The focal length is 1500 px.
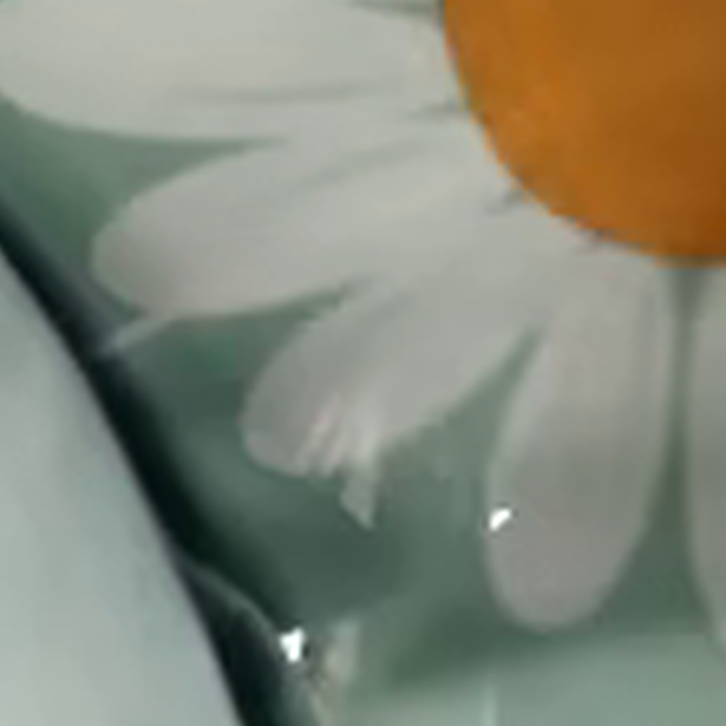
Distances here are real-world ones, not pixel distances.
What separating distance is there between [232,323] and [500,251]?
3.1 cm

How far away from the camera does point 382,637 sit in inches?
7.11

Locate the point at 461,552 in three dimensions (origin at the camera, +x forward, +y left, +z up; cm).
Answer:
(16.7, -1.1, -2.1)

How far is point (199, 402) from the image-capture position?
0.544 feet

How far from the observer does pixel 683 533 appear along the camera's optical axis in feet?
0.508

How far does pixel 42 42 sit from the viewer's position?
14.2 centimetres

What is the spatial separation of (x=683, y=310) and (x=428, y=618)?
5.4 centimetres

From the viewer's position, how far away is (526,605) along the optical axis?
169mm

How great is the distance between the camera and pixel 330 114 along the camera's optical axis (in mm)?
137

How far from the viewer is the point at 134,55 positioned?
5.51 inches

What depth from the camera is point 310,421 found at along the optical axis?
16.2 cm

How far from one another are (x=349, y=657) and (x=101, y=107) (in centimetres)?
7.7

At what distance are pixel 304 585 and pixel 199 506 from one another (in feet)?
0.052

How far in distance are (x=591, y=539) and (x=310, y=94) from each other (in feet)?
0.183

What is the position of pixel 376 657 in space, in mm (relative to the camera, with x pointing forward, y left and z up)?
(183, -2, -36)

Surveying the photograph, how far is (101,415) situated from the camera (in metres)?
0.171

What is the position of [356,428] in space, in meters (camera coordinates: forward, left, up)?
(0.161, 0.001, -0.007)

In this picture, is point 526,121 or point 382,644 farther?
point 382,644

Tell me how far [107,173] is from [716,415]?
63mm
